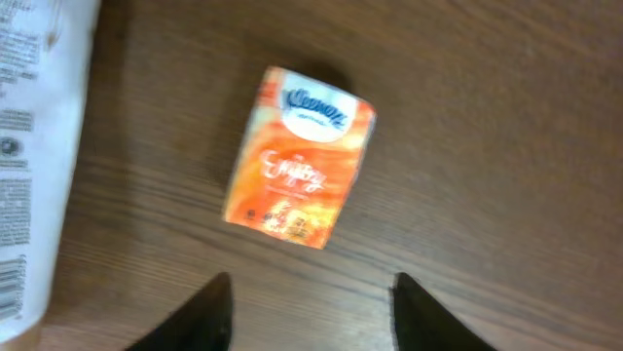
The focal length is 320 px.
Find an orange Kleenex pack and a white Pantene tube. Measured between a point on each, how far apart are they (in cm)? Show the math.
Orange Kleenex pack: at (310, 126), depth: about 14.2 cm
White Pantene tube: at (46, 25), depth: about 12.6 cm
Difference in the image plane: about 11.3 cm
Depth difference = 14.2 - 12.6 = 1.6 cm
Total distance = sqrt(difference in the image plane^2 + depth difference^2) = sqrt(11.3^2 + 1.6^2) = 11.4 cm
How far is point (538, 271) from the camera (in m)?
0.210
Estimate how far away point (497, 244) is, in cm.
20.2
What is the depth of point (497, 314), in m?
0.214
